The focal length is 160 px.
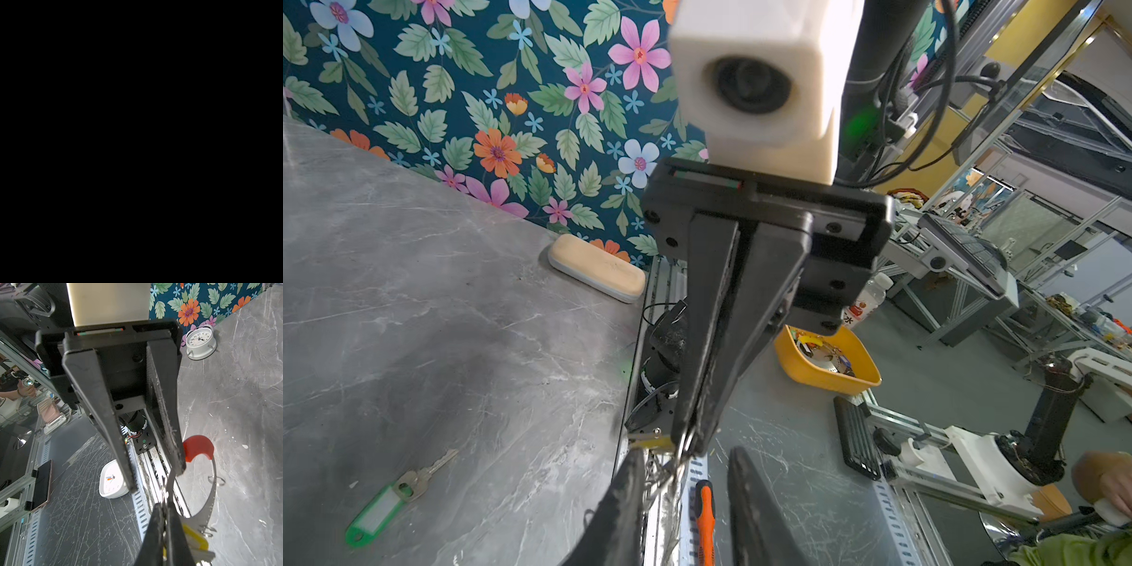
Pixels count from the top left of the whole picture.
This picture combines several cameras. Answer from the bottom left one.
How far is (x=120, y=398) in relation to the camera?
14.3cm

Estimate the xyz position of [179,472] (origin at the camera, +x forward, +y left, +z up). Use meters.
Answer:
(0.100, -0.025, -0.029)

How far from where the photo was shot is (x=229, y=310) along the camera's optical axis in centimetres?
68.1

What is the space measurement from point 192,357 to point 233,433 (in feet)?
1.118

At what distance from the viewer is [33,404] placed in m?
1.123

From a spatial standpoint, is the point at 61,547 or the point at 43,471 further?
the point at 43,471

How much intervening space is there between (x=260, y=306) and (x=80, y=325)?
2.524 ft

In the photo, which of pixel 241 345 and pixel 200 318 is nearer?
pixel 241 345

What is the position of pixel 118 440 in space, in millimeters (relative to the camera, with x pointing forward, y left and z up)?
(89, 12, -8)

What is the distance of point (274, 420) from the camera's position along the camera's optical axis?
0.347 metres

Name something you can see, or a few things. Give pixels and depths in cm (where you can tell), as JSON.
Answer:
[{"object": "keyring", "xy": [211, 503]}, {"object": "square white clock", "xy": [111, 481], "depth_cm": 46.4}, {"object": "yellow-headed key", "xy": [193, 535]}]

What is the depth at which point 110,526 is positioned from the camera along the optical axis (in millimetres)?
438

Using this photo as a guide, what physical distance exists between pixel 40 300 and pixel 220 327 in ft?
2.160

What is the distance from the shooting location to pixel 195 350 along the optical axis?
1.855 feet

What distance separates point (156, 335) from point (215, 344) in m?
0.566

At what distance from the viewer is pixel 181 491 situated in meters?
0.388

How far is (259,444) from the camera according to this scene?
34.3cm
